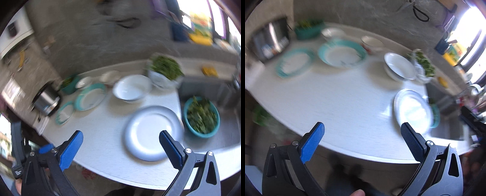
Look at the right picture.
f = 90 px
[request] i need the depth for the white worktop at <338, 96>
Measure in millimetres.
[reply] Somewhere near 273 millimetres.
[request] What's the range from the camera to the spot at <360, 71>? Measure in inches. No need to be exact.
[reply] The camera is 13 inches from the spot at <360, 71>.
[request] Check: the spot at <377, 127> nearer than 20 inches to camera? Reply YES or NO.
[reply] YES
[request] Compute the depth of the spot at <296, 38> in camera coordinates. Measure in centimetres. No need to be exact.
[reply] Approximately 37 centimetres.
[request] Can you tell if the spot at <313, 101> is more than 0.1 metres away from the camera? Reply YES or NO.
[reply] YES
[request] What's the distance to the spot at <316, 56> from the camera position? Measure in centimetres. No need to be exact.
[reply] Depth: 33 centimetres.
